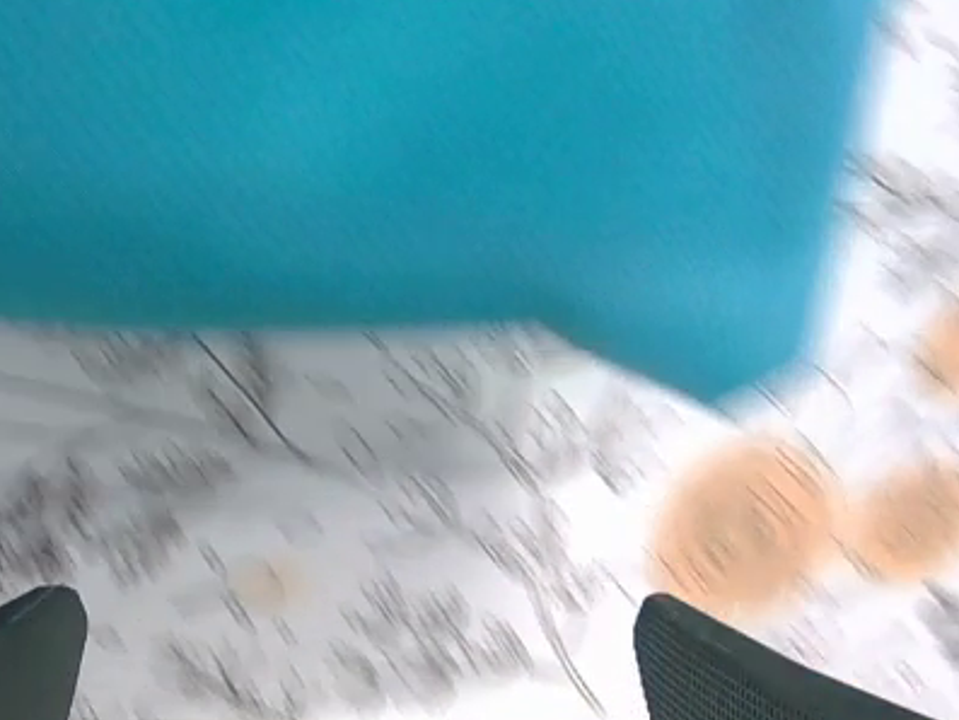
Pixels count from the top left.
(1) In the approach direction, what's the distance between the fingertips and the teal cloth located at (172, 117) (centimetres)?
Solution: About 4.1 cm
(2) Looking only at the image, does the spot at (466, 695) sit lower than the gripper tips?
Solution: Yes
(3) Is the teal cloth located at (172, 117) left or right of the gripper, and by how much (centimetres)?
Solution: Left 2.5 cm
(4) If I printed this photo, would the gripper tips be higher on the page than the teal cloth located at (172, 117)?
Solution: No
